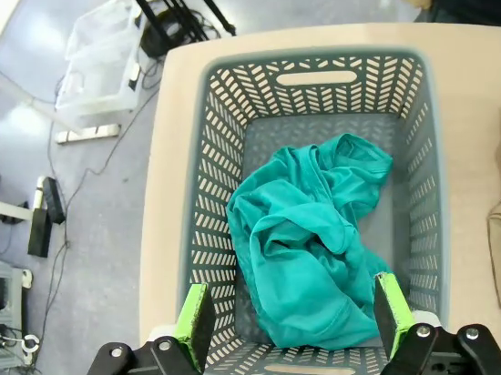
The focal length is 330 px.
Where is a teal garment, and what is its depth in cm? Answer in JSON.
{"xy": [308, 266], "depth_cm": 28.3}
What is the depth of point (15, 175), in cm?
170.8
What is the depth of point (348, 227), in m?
0.285
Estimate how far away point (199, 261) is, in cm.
29.5
